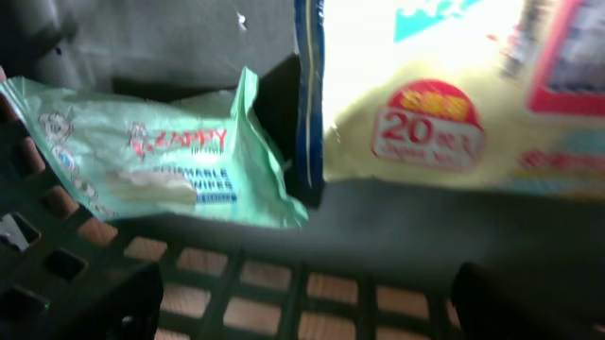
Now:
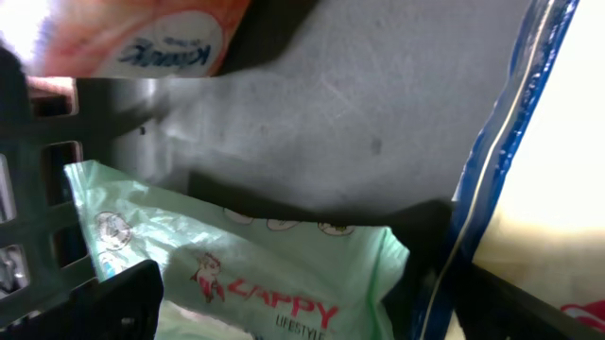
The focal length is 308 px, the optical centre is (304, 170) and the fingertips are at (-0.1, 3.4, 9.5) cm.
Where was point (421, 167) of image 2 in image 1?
[276, 32]
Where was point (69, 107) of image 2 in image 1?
out of view
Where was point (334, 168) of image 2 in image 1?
[219, 48]
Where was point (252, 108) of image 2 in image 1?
[146, 12]
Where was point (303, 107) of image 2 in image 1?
[184, 2]
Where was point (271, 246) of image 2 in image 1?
[182, 109]
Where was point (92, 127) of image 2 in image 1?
[9, 51]
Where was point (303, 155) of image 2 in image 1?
[194, 43]
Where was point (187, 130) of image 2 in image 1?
[98, 43]
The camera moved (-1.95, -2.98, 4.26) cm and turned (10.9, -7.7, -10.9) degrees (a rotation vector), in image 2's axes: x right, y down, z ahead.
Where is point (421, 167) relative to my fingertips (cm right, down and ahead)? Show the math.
In image 1: (276, 32)
Lens distortion: small
Corrected for the turn = (276, 32) rotated by (-10.9, 7.7, 10.9) degrees = (337, 98)
Shift in x = 337 - 421 = -84 px
Pixels from centre = 337 - 304 = 33 px
Depth = (focal length × move right - pixels from centre × move ahead) / shift = (308 × (-1.95) - 33 × 4.26) / (-84) = (-600.6 - 140.58) / (-84) = -741.18 / (-84) = 8.8 cm
Right of the camera = (x - centre x) × depth / focal length = (421 - 304) × 8.8 / 308 = 3.3 cm
Down from the camera = (y - centre y) × depth / focal length = (167 - 170) × 8.8 / 308 = -0.1 cm
Offset = (right, down, depth) - fingertips = (3.3, -0.1, 8.8) - (-0.1, 3.4, 9.5) = (3.4, -3.5, -0.7) cm
Between the fingers? no
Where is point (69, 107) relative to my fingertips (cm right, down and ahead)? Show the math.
In image 1: out of view, so can't triangulate
Depth by eye ≈ 11.2 cm
Right of the camera ≈ -8.7 cm
Down from the camera ≈ -2.3 cm
Offset = (right, down, depth) - fingertips = (-8.7, -2.3, 11.2) - (-0.1, 3.4, 9.5) = (-8.6, -5.7, 1.7) cm
Between the fingers? no
